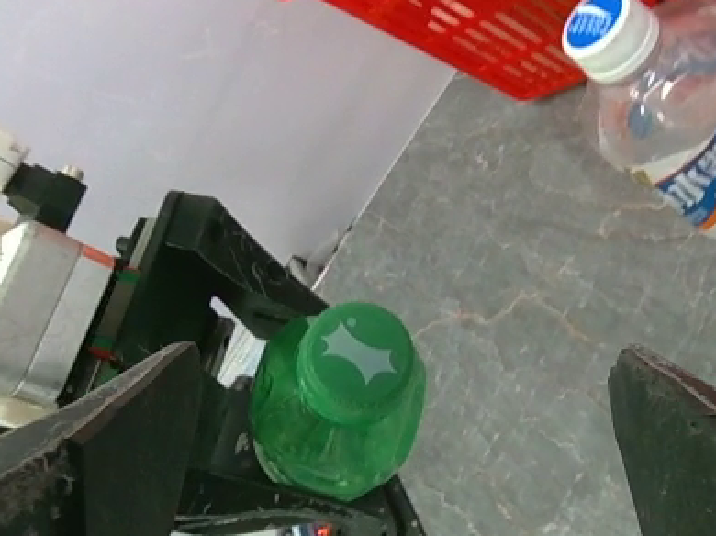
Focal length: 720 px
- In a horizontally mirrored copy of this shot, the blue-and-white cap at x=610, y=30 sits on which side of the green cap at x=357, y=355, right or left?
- Left
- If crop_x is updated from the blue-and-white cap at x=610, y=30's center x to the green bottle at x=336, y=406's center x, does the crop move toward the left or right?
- Left
